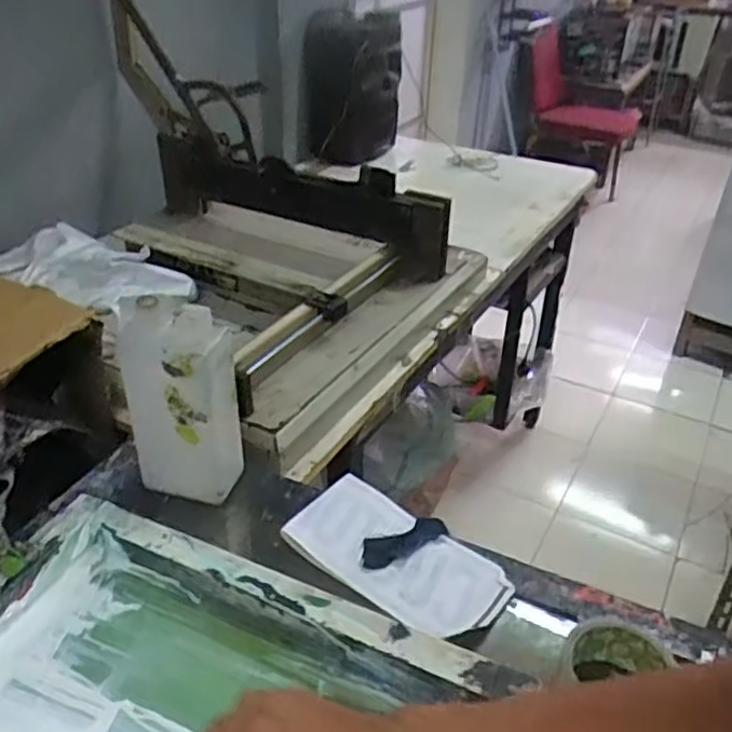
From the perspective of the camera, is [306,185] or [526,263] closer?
[306,185]

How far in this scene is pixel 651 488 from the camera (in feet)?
6.133

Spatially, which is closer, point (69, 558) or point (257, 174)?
point (69, 558)

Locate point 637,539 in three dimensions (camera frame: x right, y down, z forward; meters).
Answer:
(0.775, 0.494, 2.033)

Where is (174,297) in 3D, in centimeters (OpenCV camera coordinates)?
(-28.4, -10.2, 105.6)

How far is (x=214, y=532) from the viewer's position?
753 millimetres

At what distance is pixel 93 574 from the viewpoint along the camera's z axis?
0.657 metres

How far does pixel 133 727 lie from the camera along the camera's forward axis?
1.758ft

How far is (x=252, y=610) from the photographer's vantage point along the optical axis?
23.51 inches

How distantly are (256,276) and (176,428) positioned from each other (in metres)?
0.401

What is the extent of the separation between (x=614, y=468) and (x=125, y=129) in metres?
1.583

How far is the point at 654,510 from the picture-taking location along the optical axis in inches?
73.24

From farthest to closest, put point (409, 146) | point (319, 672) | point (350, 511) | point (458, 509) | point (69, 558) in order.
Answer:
point (458, 509)
point (409, 146)
point (350, 511)
point (69, 558)
point (319, 672)

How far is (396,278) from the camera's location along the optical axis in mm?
1142

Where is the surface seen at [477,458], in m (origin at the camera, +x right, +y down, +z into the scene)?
(0.318, 0.262, 2.027)

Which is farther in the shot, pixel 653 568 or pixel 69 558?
pixel 653 568

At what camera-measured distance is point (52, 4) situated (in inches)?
48.08

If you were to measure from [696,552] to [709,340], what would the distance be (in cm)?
81.0

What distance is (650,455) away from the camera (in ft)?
6.499

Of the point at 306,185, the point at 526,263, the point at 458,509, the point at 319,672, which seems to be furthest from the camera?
the point at 458,509

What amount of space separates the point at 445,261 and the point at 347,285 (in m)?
0.195

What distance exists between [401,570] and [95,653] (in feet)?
0.907

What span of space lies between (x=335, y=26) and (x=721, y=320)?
1.457m
